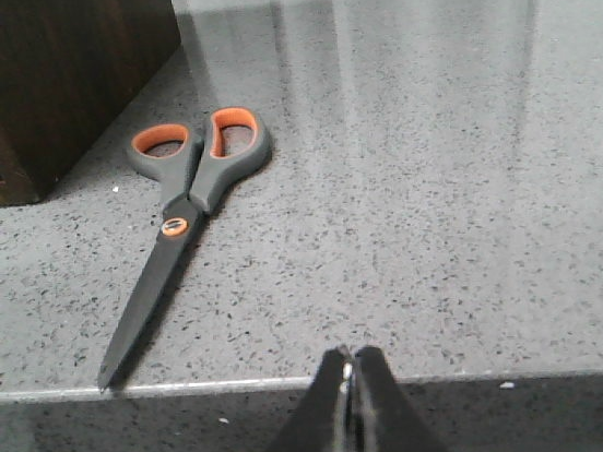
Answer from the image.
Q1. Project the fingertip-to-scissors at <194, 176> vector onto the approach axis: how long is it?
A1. 16.6 cm

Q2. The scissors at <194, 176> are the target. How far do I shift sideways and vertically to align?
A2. Left by 7.8 cm, up by 0.7 cm

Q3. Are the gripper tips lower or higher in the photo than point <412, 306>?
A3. Lower

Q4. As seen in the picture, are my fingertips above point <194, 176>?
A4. No

